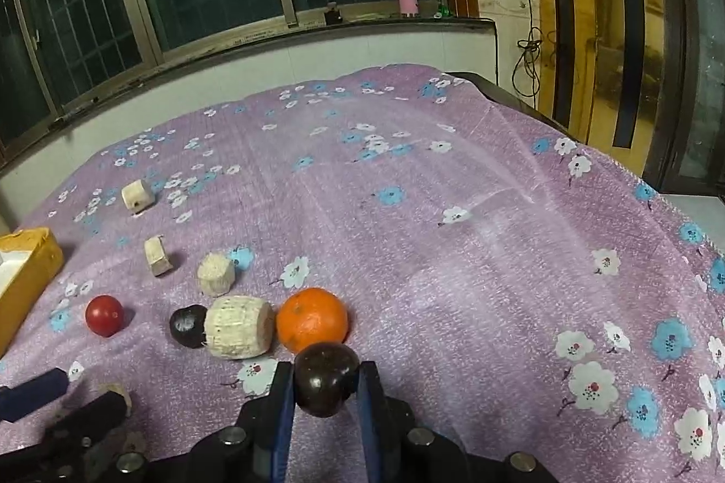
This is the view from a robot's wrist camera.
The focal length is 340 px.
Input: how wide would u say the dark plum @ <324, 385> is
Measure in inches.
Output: 0.8 in.
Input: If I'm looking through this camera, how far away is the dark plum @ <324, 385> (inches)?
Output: 4.2 in.
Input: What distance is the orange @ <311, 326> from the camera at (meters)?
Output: 0.152 m.
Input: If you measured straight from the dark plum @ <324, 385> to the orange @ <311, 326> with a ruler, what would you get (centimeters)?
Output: 4.9 cm.
